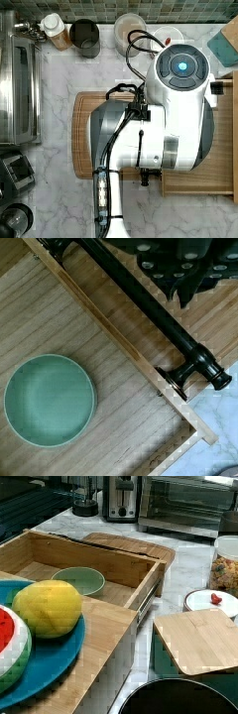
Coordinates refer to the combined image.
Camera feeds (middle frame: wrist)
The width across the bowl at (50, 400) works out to 4.5 inches.
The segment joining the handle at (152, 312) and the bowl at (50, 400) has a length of 7.2 inches.
